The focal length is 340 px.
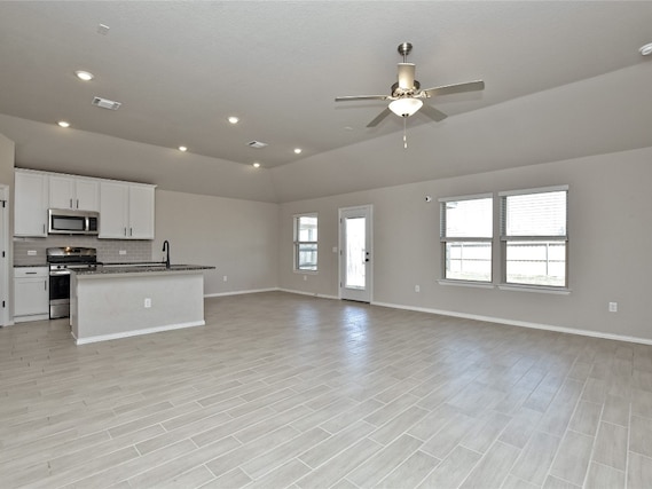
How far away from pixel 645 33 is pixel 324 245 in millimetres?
6379

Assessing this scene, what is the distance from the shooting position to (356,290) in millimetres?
7705

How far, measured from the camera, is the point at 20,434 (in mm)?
2142

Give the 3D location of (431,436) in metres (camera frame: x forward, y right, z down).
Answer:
(2.26, 0.69, 1.26)

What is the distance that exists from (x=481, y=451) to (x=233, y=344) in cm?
303

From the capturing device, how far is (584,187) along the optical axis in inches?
196

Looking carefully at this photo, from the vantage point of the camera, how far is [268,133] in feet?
18.1

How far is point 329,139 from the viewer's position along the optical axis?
588cm

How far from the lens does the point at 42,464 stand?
1860mm

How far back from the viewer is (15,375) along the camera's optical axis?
3140 mm

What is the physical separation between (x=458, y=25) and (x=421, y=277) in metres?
4.58

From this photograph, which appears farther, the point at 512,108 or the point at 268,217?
the point at 268,217

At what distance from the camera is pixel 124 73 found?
3.53m

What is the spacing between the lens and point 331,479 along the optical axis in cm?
182

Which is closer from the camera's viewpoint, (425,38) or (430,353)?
(425,38)

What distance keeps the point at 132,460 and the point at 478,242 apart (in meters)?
5.66

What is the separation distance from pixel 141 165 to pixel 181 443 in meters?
5.93

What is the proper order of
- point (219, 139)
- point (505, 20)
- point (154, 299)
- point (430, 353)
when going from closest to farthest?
point (505, 20) → point (430, 353) → point (154, 299) → point (219, 139)

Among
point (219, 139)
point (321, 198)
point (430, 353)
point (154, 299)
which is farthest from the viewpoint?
point (321, 198)

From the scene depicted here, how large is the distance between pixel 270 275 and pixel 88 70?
673cm

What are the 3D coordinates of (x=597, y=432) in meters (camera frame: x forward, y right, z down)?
(2.37, 1.82, 1.26)

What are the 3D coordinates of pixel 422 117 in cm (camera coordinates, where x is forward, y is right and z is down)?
(496, 137, -182)

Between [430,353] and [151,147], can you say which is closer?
[430,353]
